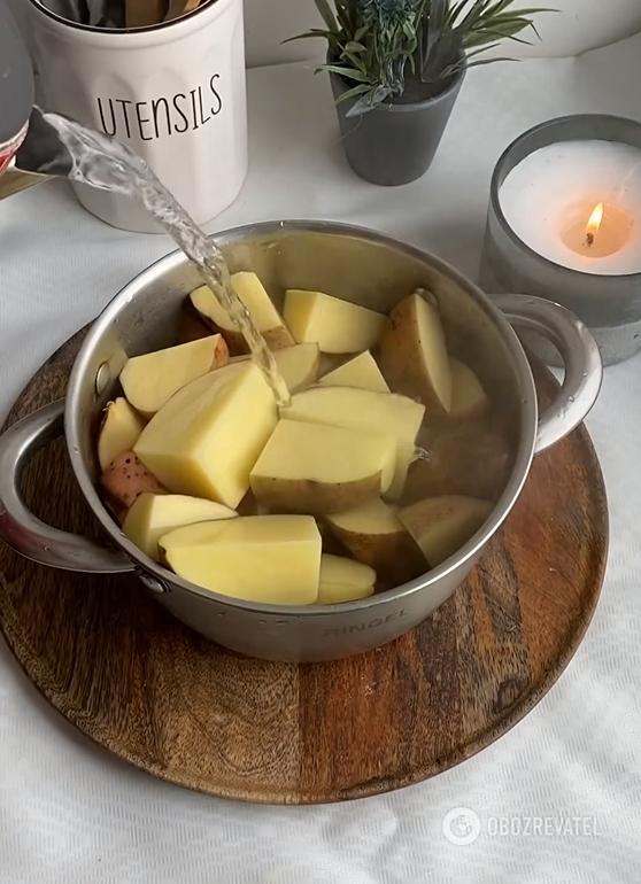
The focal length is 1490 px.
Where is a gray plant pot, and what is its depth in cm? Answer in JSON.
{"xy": [394, 134], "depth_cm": 77.8}
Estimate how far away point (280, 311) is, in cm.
73.1
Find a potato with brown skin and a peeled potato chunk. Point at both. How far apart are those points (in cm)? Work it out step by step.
Potato with brown skin: at (322, 467), depth ≈ 65.3 cm
Peeled potato chunk: at (249, 557), depth ≈ 61.4 cm
Offset in the image plane ≈ 4.7 cm
Depth offset = 65.3 - 61.4 = 3.9 cm
Total distance = sqrt(offset in the image plane^2 + depth offset^2) = sqrt(4.7^2 + 3.9^2) = 6.1 cm
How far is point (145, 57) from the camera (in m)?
0.69
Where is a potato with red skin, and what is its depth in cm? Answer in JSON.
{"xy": [129, 480], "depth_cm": 64.0}
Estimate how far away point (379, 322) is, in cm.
73.0
